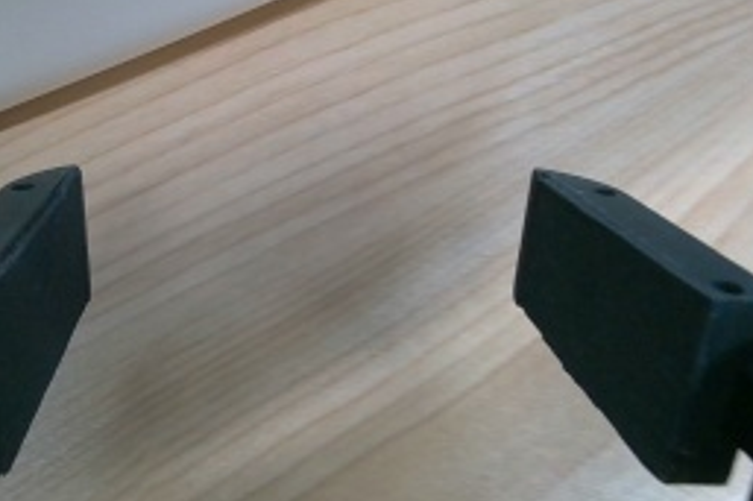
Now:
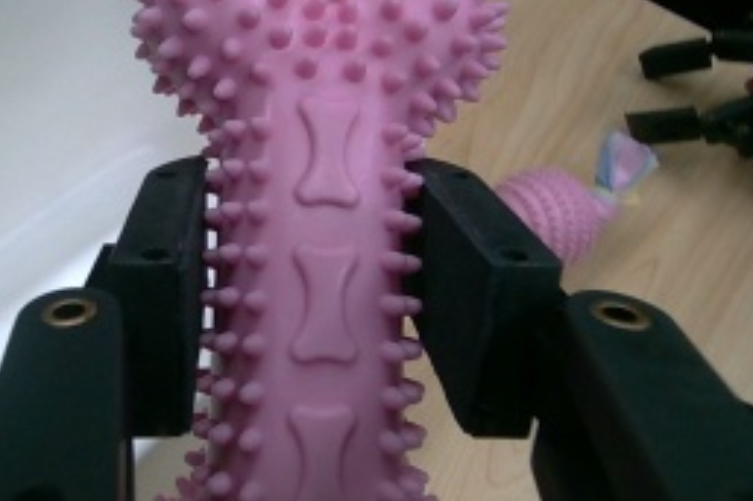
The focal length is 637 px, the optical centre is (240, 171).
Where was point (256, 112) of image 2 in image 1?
out of view
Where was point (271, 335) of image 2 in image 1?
moved
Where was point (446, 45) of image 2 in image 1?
out of view
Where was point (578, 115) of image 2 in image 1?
out of view
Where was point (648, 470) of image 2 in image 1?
on the gripper
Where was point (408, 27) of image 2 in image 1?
out of view
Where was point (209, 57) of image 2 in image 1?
out of view
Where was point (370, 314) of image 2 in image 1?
moved
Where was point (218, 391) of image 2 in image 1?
on the gripper
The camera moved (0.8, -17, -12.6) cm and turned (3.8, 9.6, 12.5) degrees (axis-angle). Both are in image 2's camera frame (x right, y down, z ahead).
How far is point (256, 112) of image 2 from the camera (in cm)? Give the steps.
Same point in image 1: out of view, so can't triangulate
Depth by eye ≈ 9.2 cm
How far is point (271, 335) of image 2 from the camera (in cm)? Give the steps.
Same point in image 1: it moved, so can't triangulate
Depth by eye ≈ 8.2 cm
